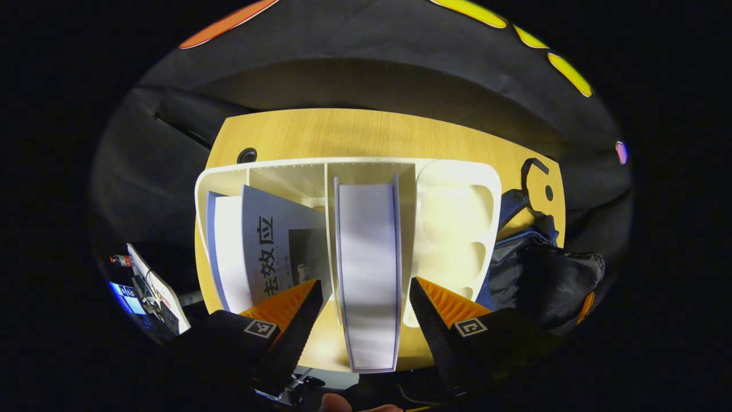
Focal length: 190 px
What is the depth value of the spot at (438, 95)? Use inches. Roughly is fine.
10 inches.
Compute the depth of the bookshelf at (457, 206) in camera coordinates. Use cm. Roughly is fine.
I'd estimate 16 centimeters.
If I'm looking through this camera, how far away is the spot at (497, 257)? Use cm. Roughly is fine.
The spot at (497, 257) sits about 26 centimeters away.
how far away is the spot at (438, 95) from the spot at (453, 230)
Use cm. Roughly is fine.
Just about 28 centimeters.
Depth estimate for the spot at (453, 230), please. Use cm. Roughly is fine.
Around 16 centimeters.
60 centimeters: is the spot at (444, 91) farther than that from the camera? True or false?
False
